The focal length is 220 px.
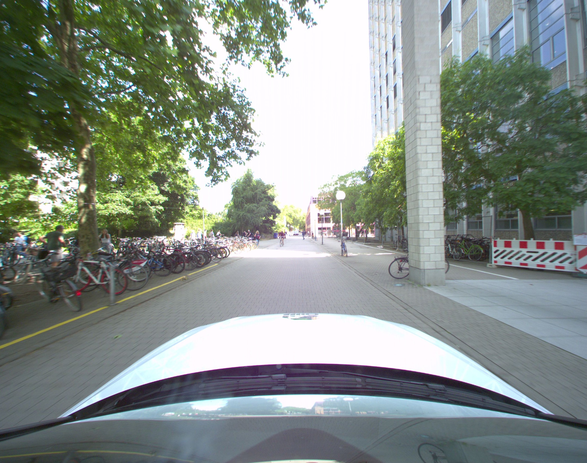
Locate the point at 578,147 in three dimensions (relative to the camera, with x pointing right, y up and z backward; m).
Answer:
(7.79, 2.28, -6.09)

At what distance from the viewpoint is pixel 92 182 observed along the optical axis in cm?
729

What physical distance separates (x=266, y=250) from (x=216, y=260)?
675cm

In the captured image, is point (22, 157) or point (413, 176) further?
point (413, 176)

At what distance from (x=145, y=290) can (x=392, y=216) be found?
12.4 m

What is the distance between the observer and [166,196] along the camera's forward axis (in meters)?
24.9

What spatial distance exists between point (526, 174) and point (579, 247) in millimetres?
2783

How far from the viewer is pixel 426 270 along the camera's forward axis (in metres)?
5.78

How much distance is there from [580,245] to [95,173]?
15578mm

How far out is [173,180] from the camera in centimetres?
854

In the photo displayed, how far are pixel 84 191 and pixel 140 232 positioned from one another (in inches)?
892

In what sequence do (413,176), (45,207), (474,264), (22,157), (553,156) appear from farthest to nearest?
(45,207) > (474,264) > (553,156) > (413,176) > (22,157)

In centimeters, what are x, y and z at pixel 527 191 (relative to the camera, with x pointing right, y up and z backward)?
(749, 124, -716)

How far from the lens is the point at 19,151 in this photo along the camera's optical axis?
2969mm

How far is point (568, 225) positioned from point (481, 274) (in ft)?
34.9

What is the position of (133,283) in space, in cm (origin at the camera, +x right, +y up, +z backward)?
(-499, -160, -667)

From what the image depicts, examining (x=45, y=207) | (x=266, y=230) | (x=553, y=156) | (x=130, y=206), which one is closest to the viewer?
(x=553, y=156)

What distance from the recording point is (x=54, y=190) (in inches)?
413

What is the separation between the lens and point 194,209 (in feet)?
133

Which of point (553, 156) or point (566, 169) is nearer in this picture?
point (566, 169)

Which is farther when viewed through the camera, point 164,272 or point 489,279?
point 164,272

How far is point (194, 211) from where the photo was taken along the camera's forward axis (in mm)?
40705

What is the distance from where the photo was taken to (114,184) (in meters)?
12.2
